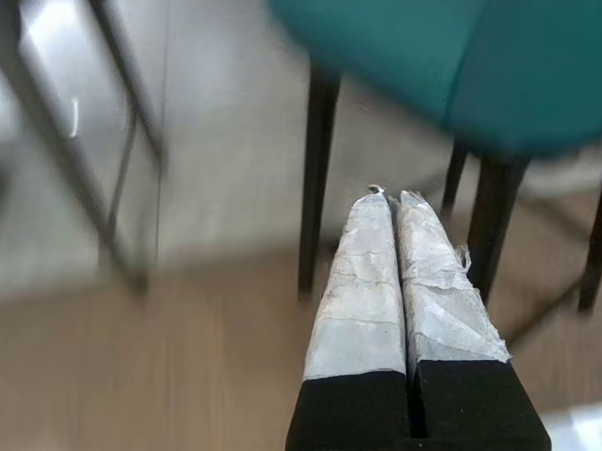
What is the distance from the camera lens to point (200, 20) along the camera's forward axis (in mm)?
1834

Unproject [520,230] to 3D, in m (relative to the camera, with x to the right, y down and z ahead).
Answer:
(0.492, 0.010, 1.036)

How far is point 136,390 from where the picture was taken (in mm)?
851

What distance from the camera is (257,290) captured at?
38.61 inches

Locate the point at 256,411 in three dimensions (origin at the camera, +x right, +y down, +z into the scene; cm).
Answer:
(-7.4, 31.1, 81.1)

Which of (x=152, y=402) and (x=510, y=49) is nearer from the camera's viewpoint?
(x=510, y=49)

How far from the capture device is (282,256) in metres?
1.038

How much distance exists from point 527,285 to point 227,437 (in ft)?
2.090

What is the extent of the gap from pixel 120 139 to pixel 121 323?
606 millimetres

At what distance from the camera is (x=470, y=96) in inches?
14.15

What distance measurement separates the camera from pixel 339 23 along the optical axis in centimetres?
45.1

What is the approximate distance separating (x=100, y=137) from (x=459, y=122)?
1200 mm

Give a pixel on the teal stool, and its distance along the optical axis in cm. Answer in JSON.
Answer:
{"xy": [511, 40], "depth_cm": 30.7}

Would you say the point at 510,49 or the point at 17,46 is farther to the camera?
the point at 17,46

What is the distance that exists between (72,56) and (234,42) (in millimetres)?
543

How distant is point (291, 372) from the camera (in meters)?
0.852

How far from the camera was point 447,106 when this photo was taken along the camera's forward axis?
1.256 feet

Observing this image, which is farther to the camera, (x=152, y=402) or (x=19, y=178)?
(x=19, y=178)
